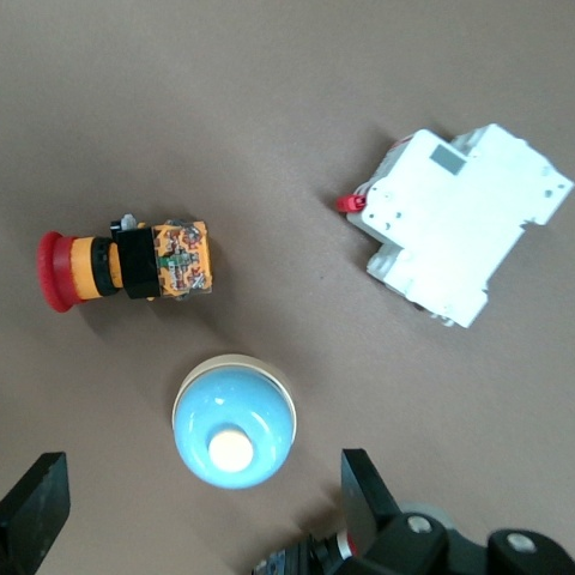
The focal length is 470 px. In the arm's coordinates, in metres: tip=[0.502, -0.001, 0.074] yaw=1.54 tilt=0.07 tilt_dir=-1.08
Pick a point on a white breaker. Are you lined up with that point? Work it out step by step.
White breaker: pixel (449, 206)
Where the gripper would land: (216, 404)
Offset right in the image ~ 0.098 m
Offset up in the image ~ 0.087 m
Image right, in the arm's axes = (cos(yaw), sin(yaw)) = (cos(1.54), sin(1.54)) = (0.031, 1.000)
Image up, in the arm's axes = (-sin(yaw), cos(yaw)) = (-1.000, 0.031)
Move = offset right * image right + offset up * image up = 0.098 * (0.031, 1.000) + 0.087 * (-1.000, 0.031) = (-0.084, 0.101) m
Goal = tip + move = (0.502, -0.001) + (-0.084, 0.101) = (0.418, 0.100) m
Distance to move = sqrt((-0.084)**2 + 0.101**2) = 0.131 m
Lined up (within 0.02 m)? 0.131 >= 0.02, so no
